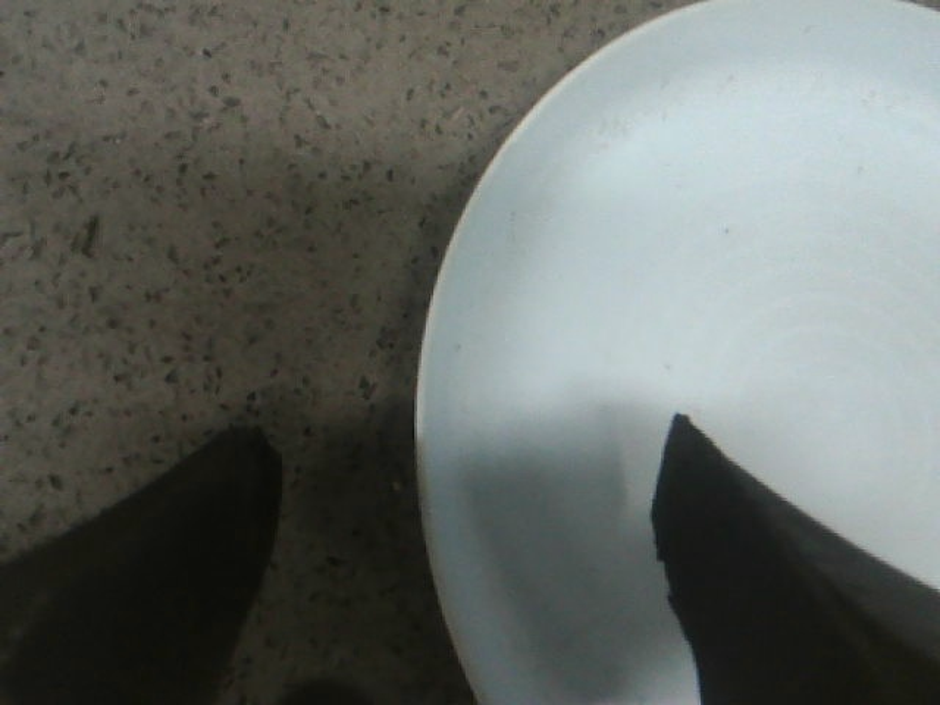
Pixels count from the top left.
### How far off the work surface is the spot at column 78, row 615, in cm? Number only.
6.6

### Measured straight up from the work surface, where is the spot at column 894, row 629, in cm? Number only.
8.1

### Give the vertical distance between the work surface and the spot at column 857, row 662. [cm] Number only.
7.9

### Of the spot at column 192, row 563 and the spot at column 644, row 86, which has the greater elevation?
spot at column 192, row 563

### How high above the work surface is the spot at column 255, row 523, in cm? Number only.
3.5

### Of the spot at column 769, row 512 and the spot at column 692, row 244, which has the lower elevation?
spot at column 692, row 244

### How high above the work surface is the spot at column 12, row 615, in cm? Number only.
7.0

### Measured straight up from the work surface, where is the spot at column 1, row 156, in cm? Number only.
0.0

